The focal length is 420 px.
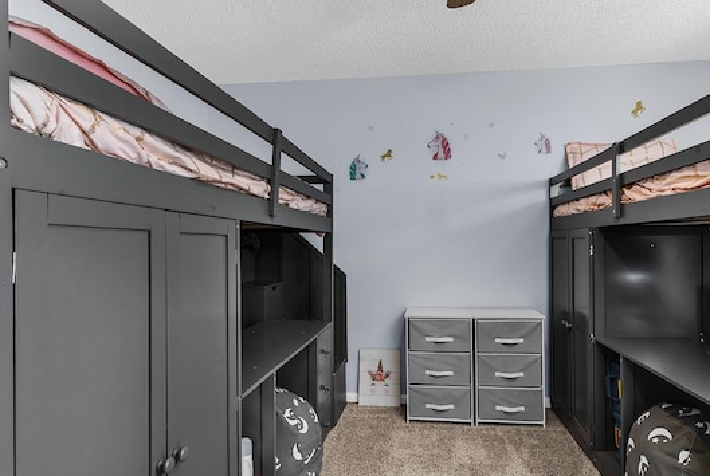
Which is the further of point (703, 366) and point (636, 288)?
point (636, 288)

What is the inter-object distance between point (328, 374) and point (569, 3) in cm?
265

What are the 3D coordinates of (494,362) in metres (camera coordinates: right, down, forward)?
(0.96, 0.86, 2.78)

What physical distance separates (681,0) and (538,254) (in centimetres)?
173

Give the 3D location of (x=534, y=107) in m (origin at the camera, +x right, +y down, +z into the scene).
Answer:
(1.38, -0.99, 3.17)

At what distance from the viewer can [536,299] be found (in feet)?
10.3

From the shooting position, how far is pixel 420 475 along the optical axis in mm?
2186

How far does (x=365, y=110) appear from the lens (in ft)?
11.1

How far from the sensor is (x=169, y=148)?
1.18 m

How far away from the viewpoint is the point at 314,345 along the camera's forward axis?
2516mm

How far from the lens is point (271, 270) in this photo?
10.3 feet

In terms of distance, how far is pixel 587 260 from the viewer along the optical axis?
2.37 m

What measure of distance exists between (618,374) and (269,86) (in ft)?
10.6

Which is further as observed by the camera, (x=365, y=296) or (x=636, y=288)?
(x=365, y=296)

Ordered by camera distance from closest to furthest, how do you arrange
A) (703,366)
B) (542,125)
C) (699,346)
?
(703,366), (699,346), (542,125)

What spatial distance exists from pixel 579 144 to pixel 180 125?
2.90m

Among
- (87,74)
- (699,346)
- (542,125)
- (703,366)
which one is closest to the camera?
(87,74)

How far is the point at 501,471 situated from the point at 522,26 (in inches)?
103

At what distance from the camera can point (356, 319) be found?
3.38 metres

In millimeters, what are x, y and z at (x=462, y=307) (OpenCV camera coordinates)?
(846, 550, 3217)

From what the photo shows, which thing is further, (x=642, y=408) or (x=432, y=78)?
(x=432, y=78)

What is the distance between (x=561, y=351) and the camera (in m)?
2.88

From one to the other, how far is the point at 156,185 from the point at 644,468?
205cm
